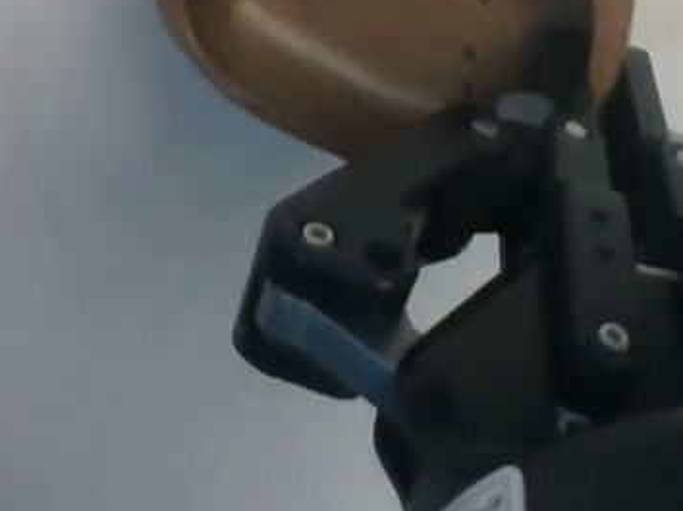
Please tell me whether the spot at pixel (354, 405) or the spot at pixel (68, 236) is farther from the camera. The spot at pixel (354, 405).
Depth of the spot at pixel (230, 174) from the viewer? Approx. 33.7 cm.
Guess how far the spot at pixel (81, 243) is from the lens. Approx. 34.2 cm.
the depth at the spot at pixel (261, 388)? Approx. 38.7 cm.
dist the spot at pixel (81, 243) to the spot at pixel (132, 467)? Approx. 9.2 cm.
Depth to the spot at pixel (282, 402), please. Approx. 39.2 cm.
